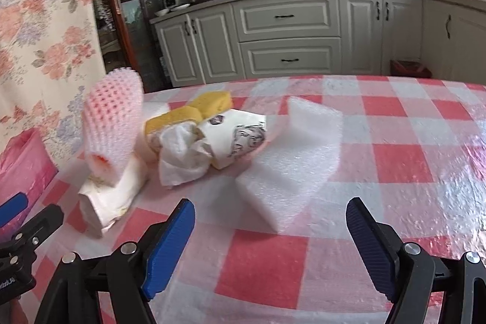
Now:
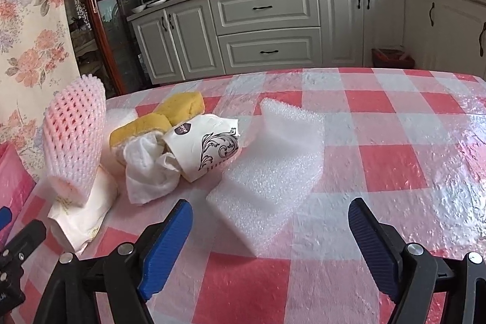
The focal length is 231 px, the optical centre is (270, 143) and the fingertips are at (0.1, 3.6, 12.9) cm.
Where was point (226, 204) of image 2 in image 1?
[254, 184]
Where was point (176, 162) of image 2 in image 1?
[210, 148]
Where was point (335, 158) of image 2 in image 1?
[350, 153]
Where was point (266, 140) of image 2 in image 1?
[290, 133]
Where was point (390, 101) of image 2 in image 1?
[403, 106]
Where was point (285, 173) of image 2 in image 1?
[307, 159]
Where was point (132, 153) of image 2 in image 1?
[169, 138]
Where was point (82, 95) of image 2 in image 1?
[122, 84]
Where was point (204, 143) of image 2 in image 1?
[236, 133]
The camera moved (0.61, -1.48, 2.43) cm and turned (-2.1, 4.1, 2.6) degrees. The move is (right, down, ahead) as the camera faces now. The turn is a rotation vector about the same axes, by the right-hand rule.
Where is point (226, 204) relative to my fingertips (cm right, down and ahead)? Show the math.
Match in image 1: (254, 184)
Lens distortion: too large to triangulate
Estimated depth ≈ 14.3 cm
Right of the camera ≈ -2.8 cm
Down from the camera ≈ 4.0 cm
From the fingertips = (right, down, depth) − fingertips = (-2.8, 4.0, 14.3) − (0.1, 3.6, 12.9) = (-2.9, 0.4, 1.4) cm
Between the fingers? maybe
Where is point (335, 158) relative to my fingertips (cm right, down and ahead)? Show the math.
Match in image 1: (350, 153)
Lens distortion: small
Without the rotation = (350, 153) rotated by (2.1, -4.1, -2.6) degrees = (332, 141)
Shift in y = 141 − 158 = -17 px
Pixels from centre = 141 − 143 = -2 px
Depth = (focal length × move down − pixels from centre × move ahead) / shift = (231 × (-1.48) − (-2) × 2.43) / (-17) = (-341.88 − (-4.86)) / (-17) = -337.02 / (-17) = 19.8 cm
Right of the camera = (x − centre x) × depth / focal length = (335 − 270) × 19.8 / 231 = 5.6 cm
Down from the camera = (y − centre y) × depth / focal length = (158 − 143) × 19.8 / 231 = 1.3 cm
From the fingertips = (right, down, depth) − fingertips = (5.6, 1.3, 19.8) − (0.1, 3.6, 12.9) = (5.5, -2.3, 6.9) cm
Between the fingers? no
